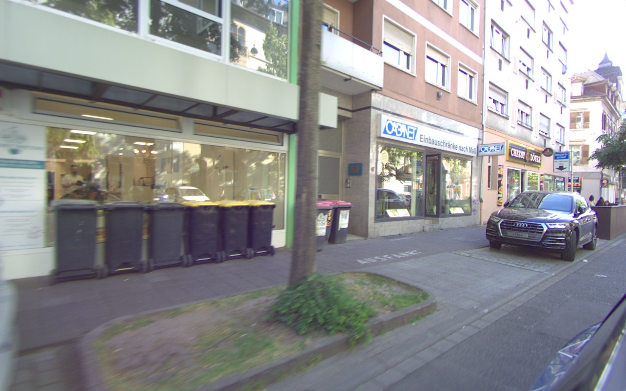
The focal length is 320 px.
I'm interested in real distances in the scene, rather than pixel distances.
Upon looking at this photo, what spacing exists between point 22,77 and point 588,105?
154 feet

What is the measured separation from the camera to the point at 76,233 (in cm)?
439

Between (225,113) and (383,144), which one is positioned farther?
(383,144)

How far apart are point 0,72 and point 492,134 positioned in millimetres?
16777

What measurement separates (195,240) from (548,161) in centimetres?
2382

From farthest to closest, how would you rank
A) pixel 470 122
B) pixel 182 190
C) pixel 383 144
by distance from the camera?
1. pixel 470 122
2. pixel 182 190
3. pixel 383 144

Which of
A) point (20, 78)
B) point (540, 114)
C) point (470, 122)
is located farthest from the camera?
point (540, 114)

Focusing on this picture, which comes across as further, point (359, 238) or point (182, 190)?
point (182, 190)

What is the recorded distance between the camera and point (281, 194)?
7675 mm

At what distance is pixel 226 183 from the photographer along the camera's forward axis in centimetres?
982

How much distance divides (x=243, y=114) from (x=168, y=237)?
275 cm

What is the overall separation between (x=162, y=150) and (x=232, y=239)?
836 cm

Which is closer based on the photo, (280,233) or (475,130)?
(280,233)

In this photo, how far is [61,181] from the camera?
9.46 metres

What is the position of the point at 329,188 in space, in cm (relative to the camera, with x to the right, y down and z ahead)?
(63, -9, 988)

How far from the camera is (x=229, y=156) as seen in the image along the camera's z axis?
966 cm

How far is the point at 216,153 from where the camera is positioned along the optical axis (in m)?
10.3

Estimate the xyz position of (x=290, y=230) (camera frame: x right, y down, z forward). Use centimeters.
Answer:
(-43, 87, 750)

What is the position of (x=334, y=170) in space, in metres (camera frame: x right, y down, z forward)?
(0.81, -0.65, 10.40)

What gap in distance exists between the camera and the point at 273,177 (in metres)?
7.89

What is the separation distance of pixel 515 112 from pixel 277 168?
1559 centimetres

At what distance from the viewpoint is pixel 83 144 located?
12.4 meters

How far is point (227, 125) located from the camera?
21.9 ft
